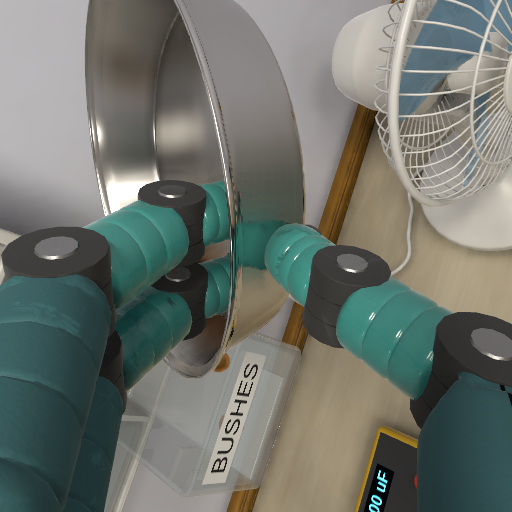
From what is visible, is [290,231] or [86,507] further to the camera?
[290,231]

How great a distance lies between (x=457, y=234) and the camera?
2.022 feet

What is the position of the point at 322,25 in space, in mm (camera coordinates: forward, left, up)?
(678, -102, 354)

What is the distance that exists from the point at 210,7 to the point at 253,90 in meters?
0.027

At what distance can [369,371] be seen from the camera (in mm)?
649

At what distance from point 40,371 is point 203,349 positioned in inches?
4.97

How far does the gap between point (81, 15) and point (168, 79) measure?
0.294 meters

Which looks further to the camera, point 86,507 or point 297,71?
point 297,71

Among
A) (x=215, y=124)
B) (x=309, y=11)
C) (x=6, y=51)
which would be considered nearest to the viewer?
(x=215, y=124)

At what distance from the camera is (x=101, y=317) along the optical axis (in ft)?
0.232

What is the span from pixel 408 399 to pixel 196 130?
54.1cm

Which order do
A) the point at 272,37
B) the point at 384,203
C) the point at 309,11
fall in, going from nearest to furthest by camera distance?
the point at 272,37 → the point at 309,11 → the point at 384,203

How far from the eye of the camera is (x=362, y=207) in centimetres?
74.6

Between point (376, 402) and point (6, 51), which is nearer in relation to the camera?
point (6, 51)

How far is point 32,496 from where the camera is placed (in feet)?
0.145

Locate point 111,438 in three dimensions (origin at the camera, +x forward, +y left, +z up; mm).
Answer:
(79, 26, -33)

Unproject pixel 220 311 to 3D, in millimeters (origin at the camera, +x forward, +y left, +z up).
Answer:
(123, 10, -15)

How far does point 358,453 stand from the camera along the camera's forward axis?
62.2 centimetres

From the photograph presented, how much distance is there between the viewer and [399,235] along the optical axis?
689mm

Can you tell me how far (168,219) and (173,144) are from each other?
4.84 inches

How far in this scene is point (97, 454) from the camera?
0.073 metres

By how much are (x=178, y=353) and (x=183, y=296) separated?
8.1 cm

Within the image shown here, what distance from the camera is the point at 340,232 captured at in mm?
758
